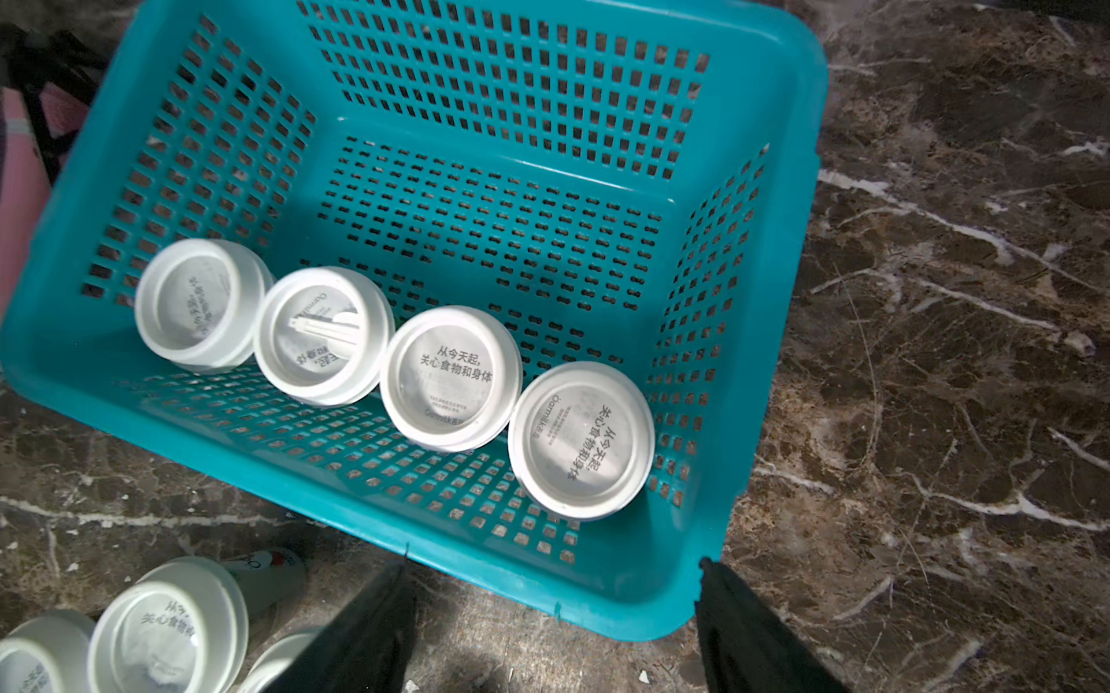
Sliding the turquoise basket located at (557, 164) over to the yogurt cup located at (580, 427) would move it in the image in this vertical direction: down.
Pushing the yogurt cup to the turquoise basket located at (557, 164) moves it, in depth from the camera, farther
